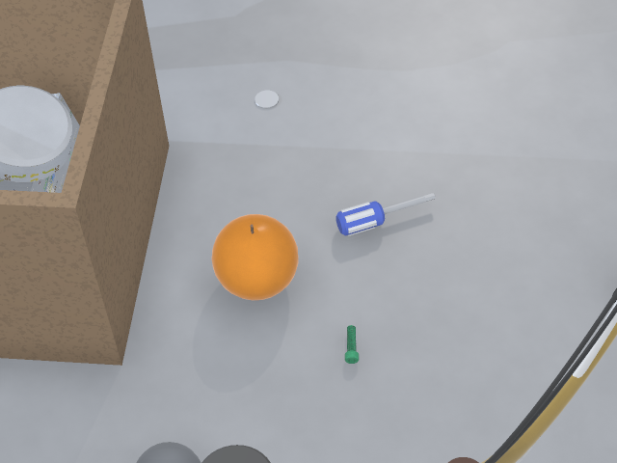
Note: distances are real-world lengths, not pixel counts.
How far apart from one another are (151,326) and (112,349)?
2.16 inches

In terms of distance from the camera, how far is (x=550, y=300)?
1071 millimetres

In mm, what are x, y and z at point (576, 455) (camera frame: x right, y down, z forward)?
(221, 185, 975)

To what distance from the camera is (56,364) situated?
104.6 centimetres

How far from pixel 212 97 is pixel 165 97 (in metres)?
0.05

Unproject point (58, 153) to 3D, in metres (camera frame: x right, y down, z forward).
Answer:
(-0.217, -0.067, 1.029)

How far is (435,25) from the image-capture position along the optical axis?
129.8 centimetres

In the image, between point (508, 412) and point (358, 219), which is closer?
point (508, 412)

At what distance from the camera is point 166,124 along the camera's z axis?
1.22 meters

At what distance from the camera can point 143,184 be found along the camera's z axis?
1090 millimetres

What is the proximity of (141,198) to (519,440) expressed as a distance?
1.561ft

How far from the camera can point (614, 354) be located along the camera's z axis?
3.392 ft

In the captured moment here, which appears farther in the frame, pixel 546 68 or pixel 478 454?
pixel 546 68

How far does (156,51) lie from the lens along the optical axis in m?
1.29

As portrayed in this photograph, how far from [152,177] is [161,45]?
221 mm

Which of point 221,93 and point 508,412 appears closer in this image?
point 508,412

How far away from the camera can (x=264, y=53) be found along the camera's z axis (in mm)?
1280
